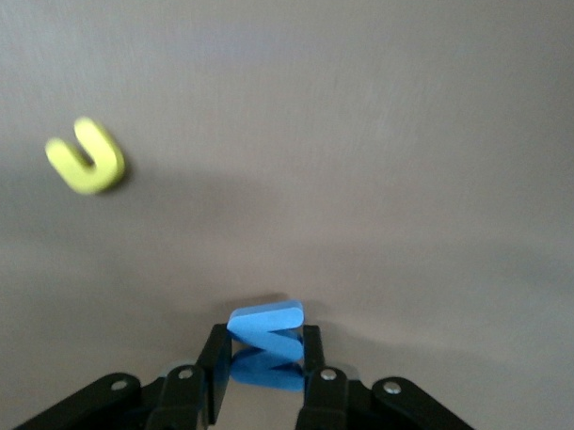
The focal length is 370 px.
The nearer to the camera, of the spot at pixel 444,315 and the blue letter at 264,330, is the blue letter at 264,330.
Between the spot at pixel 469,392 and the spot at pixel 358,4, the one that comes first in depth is the spot at pixel 358,4.
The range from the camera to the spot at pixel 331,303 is 17 cm.
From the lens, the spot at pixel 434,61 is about 15 cm away.
